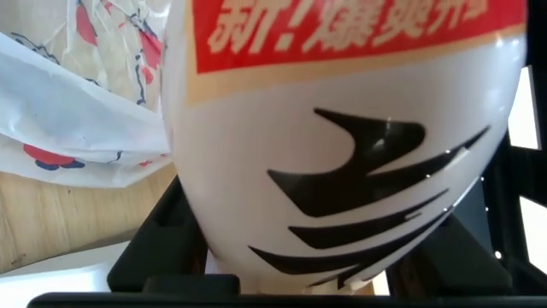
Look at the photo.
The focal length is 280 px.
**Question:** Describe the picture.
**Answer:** A glossy white package with a red label and bold black markings is in front of a black gripper, with a patterned plastic wrapper on a wooden surface to the left.

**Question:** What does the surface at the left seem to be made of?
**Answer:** Light wood

**Question:** distance from camera to the bag located at (x=68, y=111)?
**Answer:** about 5.1 in

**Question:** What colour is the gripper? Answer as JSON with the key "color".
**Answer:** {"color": "black"}

**Question:** I need to know: is the surface at (x=148, y=26) over 21 in from the camera?
**Answer:** no

**Question:** what depth is the surface at (x=340, y=194) at
**Answer:** about 2.2 in

